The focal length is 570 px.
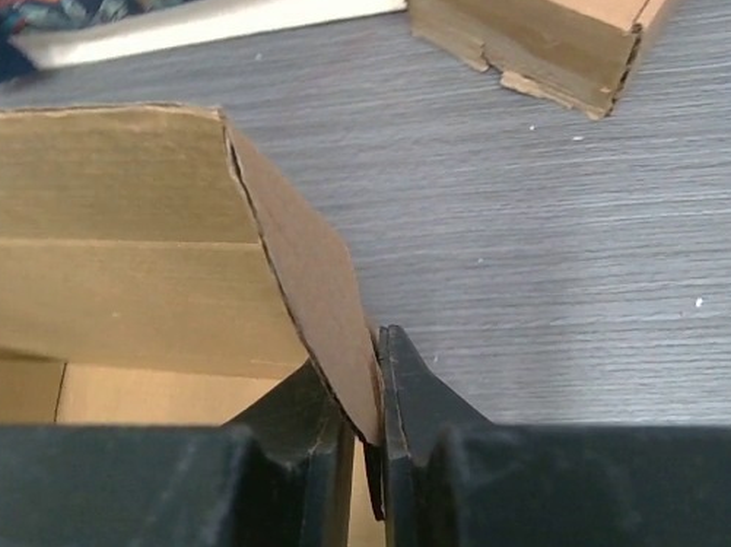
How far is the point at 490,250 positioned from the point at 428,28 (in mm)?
118

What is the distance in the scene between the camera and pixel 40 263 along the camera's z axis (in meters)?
0.139

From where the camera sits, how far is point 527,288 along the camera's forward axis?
9.88 inches

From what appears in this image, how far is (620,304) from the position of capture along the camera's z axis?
24.1 cm

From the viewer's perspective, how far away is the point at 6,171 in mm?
94

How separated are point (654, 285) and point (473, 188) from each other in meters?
0.090

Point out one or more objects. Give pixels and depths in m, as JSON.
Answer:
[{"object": "box", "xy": [98, 234], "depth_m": 0.118}]

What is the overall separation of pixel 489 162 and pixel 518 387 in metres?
0.105

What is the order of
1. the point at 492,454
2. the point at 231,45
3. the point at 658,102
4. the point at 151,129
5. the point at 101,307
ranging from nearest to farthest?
the point at 492,454 < the point at 151,129 < the point at 101,307 < the point at 658,102 < the point at 231,45

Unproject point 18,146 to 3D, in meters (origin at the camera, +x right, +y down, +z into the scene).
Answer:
(-0.052, -0.019, 0.086)

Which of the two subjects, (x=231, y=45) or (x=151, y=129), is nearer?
(x=151, y=129)

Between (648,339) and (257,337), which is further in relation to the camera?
(648,339)

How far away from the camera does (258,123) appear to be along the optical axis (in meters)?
0.302

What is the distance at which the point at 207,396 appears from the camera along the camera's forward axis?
0.847 feet

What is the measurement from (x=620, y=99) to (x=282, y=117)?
16.7cm

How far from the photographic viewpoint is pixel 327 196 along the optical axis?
0.926 ft

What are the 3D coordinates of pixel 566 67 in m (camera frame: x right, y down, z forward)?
(0.089, -0.091, 0.248)

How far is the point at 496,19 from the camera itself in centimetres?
24.8
